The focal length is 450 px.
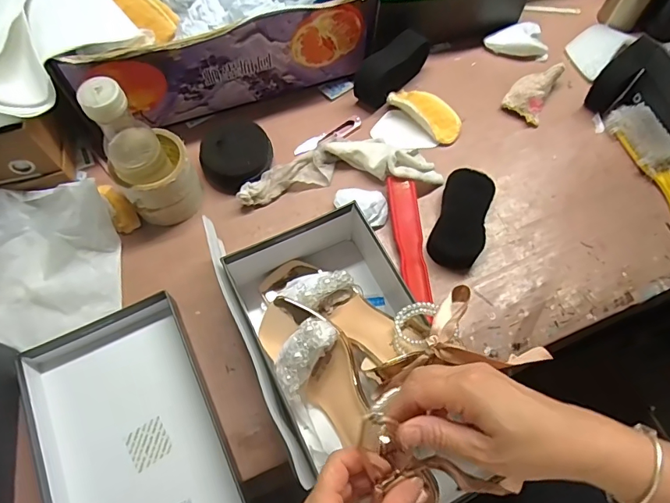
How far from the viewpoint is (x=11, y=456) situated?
1.469 feet

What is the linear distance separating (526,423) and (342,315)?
0.24 metres

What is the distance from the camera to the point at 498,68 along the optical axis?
2.235 feet

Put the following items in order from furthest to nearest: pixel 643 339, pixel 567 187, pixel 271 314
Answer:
pixel 643 339 > pixel 567 187 > pixel 271 314

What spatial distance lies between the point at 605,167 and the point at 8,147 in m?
0.75

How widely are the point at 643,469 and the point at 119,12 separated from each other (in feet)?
2.23

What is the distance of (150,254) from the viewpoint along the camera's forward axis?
0.55m

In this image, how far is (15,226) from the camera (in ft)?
1.80

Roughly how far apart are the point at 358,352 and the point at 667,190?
46.9 centimetres

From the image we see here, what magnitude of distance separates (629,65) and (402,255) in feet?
1.38

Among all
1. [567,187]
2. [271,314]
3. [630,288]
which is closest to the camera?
[271,314]

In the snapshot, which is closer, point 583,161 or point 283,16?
point 283,16

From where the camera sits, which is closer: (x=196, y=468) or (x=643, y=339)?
(x=196, y=468)

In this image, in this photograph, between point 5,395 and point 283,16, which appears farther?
point 283,16

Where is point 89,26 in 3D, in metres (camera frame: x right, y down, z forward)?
(-0.285, -0.261, 0.522)

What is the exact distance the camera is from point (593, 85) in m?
0.63

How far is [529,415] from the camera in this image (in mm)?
288

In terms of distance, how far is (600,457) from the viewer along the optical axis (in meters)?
0.28

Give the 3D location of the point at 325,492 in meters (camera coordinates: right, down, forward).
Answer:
(-0.006, 0.164, 0.307)

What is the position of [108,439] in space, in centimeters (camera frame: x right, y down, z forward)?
(-23.2, 19.3, 46.2)

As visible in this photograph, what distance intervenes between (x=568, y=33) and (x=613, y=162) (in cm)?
23.7

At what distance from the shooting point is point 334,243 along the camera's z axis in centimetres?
55.7

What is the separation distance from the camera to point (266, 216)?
0.58 meters
